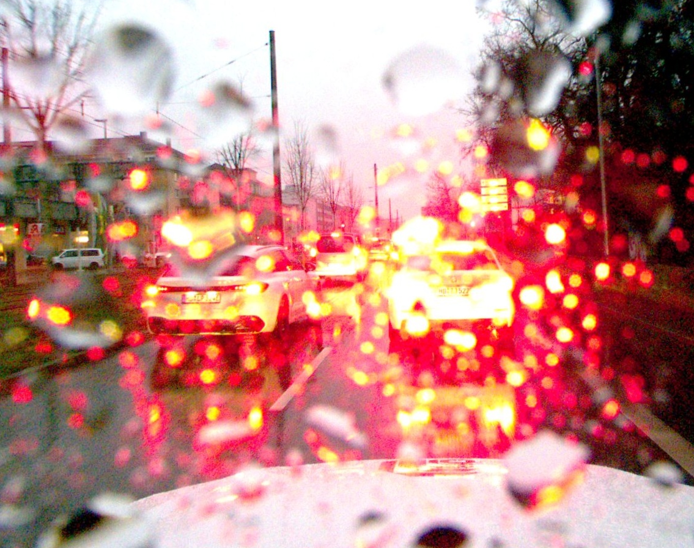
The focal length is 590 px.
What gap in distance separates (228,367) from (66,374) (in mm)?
1821

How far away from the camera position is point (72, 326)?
10.3 m

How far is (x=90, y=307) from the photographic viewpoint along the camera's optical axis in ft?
49.9

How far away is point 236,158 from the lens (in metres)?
19.6

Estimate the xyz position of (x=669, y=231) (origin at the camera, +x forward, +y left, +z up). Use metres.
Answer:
(12.72, -7.40, 0.95)

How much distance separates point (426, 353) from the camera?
7867mm

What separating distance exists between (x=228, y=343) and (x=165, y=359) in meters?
0.80

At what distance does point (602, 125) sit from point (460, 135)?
23788 mm

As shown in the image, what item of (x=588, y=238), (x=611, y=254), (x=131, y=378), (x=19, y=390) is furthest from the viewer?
(x=588, y=238)

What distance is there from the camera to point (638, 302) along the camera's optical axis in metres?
12.1

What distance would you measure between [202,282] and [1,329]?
4.99 metres

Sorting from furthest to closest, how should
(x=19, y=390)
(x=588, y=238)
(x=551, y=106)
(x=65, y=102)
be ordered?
(x=588, y=238), (x=551, y=106), (x=65, y=102), (x=19, y=390)

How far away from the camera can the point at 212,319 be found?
318 inches

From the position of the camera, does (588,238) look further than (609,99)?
Yes

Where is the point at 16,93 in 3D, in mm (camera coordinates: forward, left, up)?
(9734, 5042, 2793)

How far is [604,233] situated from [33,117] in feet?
54.4

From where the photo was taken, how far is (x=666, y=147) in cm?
1120

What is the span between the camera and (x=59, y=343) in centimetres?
909

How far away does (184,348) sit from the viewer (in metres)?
8.07

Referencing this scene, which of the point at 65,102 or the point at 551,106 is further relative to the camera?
the point at 551,106

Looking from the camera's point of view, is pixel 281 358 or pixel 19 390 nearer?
pixel 19 390

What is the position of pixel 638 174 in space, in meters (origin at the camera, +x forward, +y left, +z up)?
(12.45, -6.55, 2.21)

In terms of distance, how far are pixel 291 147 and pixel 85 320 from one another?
19.2m
